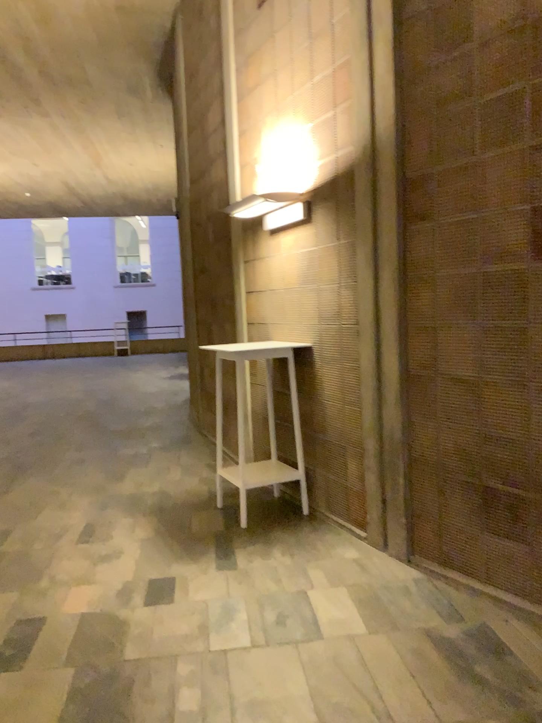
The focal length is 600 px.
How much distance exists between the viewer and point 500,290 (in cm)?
268

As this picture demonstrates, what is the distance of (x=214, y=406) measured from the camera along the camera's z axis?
4.32 meters

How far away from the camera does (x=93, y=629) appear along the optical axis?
2.72 meters

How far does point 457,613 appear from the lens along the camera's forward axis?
8.95 feet

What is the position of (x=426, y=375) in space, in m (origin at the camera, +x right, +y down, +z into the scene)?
(0.80, 0.11, 3.09)

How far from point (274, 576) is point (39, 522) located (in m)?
1.83

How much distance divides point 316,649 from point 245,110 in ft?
12.6

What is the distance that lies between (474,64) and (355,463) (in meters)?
2.19

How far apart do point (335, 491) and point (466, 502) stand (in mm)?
1072

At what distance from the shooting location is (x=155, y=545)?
3.63 meters

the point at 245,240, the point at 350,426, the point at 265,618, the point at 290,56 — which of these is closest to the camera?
the point at 265,618

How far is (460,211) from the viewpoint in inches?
111

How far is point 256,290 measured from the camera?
4.79 m

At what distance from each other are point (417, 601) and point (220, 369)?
2.06 metres

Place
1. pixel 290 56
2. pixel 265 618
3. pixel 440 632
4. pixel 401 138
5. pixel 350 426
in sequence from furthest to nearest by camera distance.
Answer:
1. pixel 290 56
2. pixel 350 426
3. pixel 401 138
4. pixel 265 618
5. pixel 440 632

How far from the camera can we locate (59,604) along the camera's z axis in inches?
116

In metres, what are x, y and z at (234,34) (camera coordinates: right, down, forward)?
(-0.28, -2.54, 4.78)

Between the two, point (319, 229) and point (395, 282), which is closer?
point (395, 282)

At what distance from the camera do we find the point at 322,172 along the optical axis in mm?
3656

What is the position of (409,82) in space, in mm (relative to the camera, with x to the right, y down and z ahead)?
(697, -1357, 3008)

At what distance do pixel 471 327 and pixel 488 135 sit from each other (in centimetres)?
86

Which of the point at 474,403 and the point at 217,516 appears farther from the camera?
the point at 217,516

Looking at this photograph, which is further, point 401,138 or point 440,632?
point 401,138
